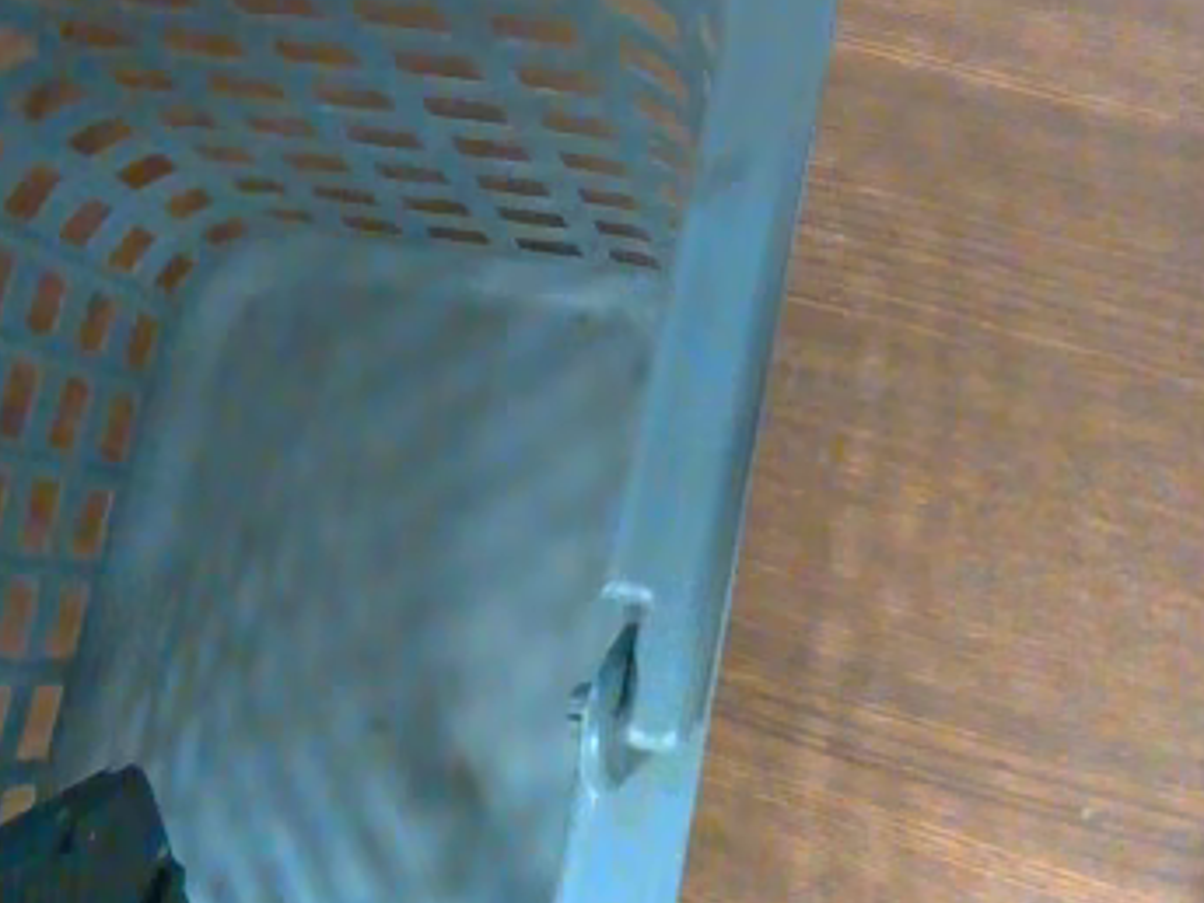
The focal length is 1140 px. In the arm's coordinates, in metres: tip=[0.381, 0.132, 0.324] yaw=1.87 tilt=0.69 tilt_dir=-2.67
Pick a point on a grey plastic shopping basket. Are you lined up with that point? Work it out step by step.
Grey plastic shopping basket: at (215, 127)
Going straight down, the gripper lands at: (863, 714)
Offset right in the image ≈ -0.195 m
Offset up in the image ≈ 0.182 m
Image right, in the arm's axes = (cos(yaw), sin(yaw)) = (cos(1.87), sin(1.87)) = (-0.295, 0.956)
Image up, in the arm's axes = (-sin(yaw), cos(yaw)) = (-0.956, -0.295)
Move = offset right × image right + offset up × image up = -0.195 × (-0.295, 0.956) + 0.182 × (-0.956, -0.295) = (-0.116, -0.240) m
Goal = tip + move = (0.381, 0.132) + (-0.116, -0.240) = (0.265, -0.108) m
Distance to move = √((-0.116)² + (-0.240)²) = 0.267 m
Lined up (within 0.02 m)? 0.267 ≥ 0.02, so no
